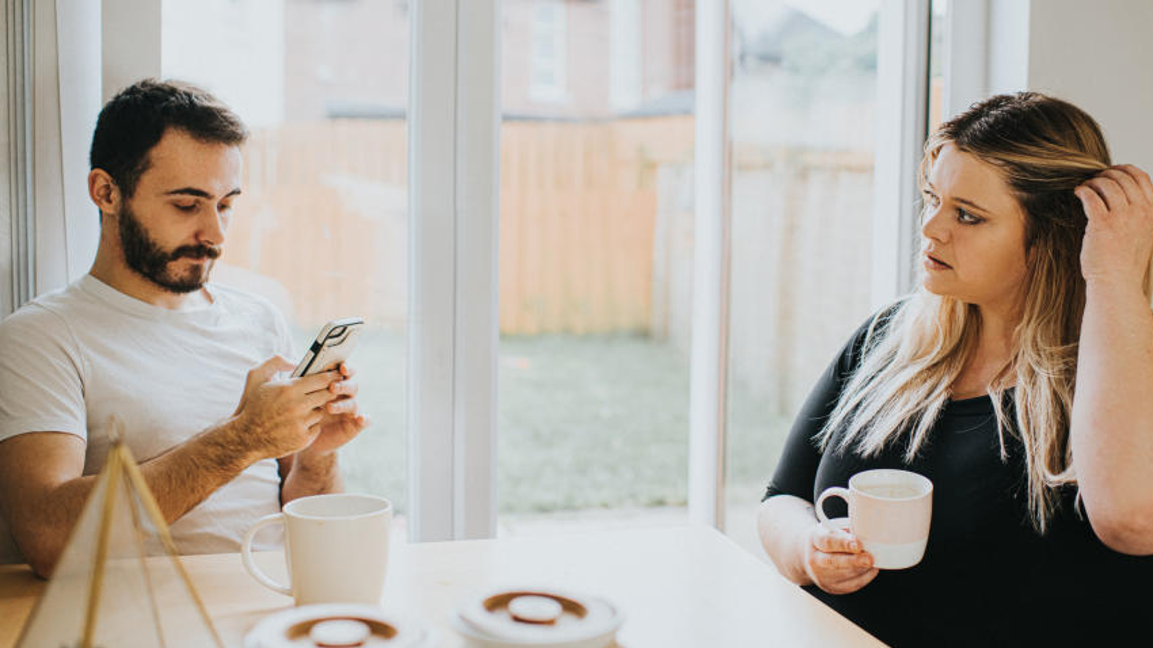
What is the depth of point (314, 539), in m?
0.929
